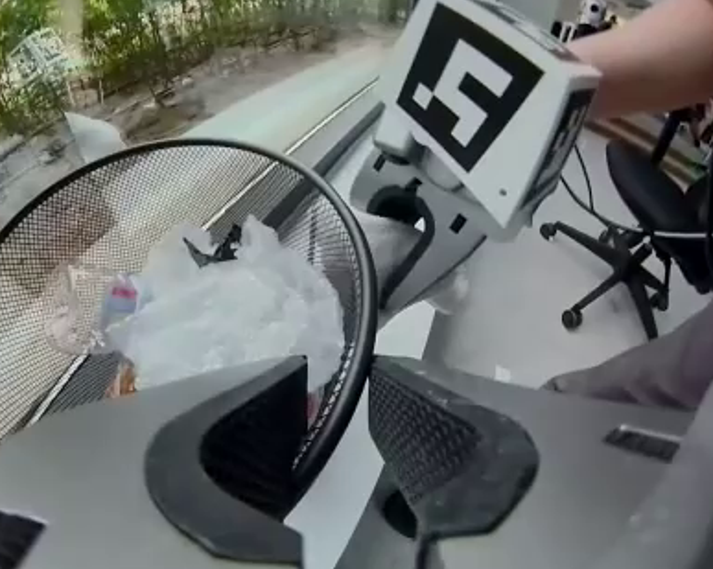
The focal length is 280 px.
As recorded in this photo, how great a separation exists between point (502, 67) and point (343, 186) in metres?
0.479

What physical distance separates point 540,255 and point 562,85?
110.3cm

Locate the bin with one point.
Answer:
(41, 264)

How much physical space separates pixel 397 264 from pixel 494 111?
0.127 metres

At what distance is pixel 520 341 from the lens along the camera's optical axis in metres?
0.784

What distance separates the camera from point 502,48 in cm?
6.5

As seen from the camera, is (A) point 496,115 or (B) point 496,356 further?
(B) point 496,356

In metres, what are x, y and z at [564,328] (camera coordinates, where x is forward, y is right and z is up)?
(0.807, 0.663, -0.165)

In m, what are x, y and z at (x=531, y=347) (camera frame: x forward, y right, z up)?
(0.775, 0.514, -0.200)

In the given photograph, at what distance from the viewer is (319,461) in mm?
89

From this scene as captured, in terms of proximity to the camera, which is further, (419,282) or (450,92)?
(419,282)

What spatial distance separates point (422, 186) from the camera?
155 mm

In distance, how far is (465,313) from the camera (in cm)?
82.6

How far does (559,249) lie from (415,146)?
1.150 m

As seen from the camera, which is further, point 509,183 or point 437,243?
point 437,243

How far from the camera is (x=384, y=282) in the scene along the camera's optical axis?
0.676 feet

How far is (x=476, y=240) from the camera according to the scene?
0.487 feet

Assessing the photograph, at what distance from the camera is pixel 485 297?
0.860 meters
